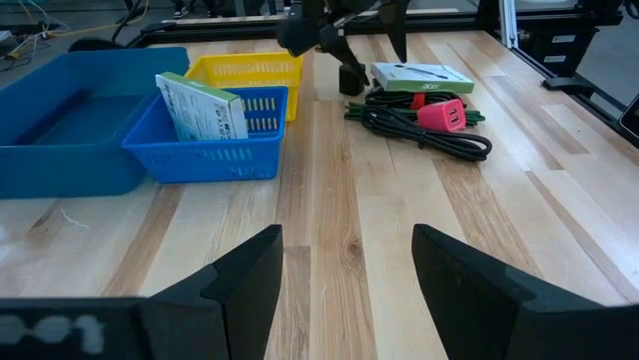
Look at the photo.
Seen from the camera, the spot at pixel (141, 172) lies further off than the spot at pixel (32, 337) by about 30.7cm.
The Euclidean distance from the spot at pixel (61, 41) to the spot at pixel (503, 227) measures 464.9cm.
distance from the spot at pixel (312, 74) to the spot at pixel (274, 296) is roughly 50.3cm
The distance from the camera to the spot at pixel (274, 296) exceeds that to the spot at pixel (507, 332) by 3.2cm.
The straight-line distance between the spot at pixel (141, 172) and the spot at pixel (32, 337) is 34.8cm.
